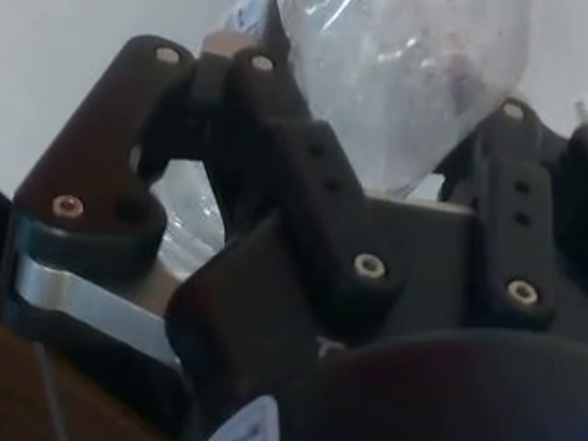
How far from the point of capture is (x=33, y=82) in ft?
1.984

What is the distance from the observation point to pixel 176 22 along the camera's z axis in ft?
1.783

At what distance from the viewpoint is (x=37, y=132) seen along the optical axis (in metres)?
0.647

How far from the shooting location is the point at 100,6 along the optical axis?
54.2 centimetres

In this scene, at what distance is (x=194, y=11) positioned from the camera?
535mm

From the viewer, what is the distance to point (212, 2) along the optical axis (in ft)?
1.727

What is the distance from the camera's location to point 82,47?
1.876ft

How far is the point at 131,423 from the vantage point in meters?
1.114
